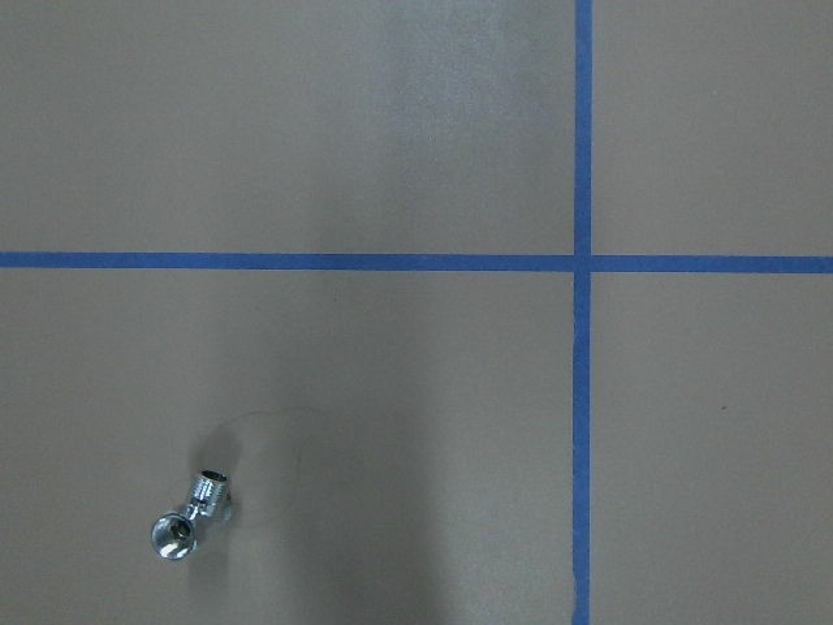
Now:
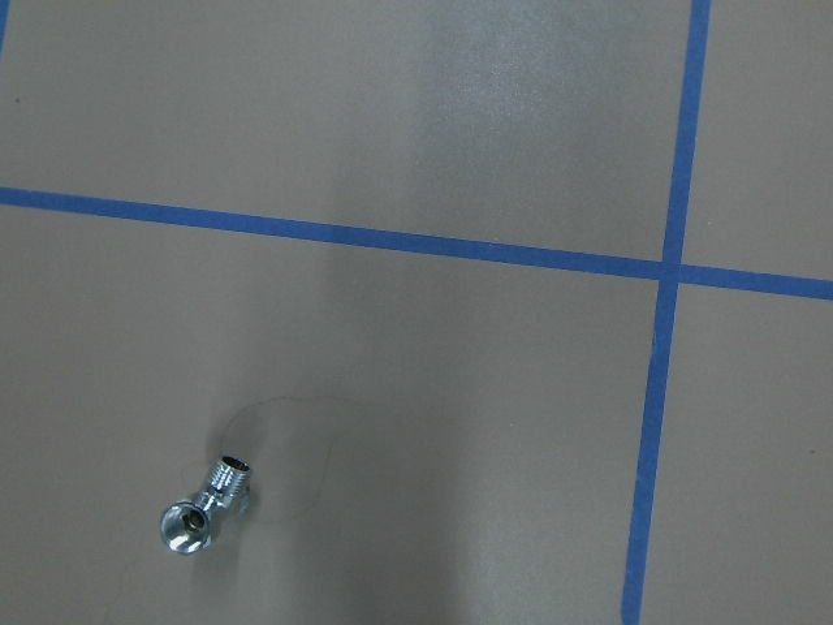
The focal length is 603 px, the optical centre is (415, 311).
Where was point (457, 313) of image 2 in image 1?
[399, 319]
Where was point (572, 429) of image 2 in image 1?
[511, 411]
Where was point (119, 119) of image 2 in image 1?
[79, 178]
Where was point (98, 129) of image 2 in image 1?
[61, 190]
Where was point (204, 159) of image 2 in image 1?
[160, 207]
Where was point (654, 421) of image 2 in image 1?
[582, 396]
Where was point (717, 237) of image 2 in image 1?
[620, 228]
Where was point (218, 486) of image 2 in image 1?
[200, 497]
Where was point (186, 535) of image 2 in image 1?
[175, 543]
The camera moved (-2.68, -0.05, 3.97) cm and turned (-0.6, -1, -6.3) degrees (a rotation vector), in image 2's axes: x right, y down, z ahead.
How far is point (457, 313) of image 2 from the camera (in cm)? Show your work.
Same point in image 1: (399, 319)
Lens distortion: small
With the camera's turn undone = (399, 319) rotated by (0.6, 1, 6.3) degrees = (409, 311)
Parallax in x = 409 - 457 = -48 px
Pixels from centre = 409 - 415 = -6 px
Depth = (focal length * move right - pixels from centre * move ahead) / parallax = (603 * (-2.68) - (-6) * 3.97) / (-48) = (-1616.04 - (-23.82)) / (-48) = -1592.22 / (-48) = 33.2 cm
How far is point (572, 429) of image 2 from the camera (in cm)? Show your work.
Same point in image 1: (511, 411)
Lens distortion: small
With the camera's turn undone = (511, 411) rotated by (0.6, 1, 6.3) degrees = (510, 415)
Parallax in x = 510 - 572 = -62 px
Pixels from centre = 510 - 415 = 95 px
Depth = (focal length * move right - pixels from centre * move ahead) / parallax = (603 * (-2.68) - 95 * 3.97) / (-62) = (-1616.04 - 377.15) / (-62) = -1993.19 / (-62) = 32.1 cm
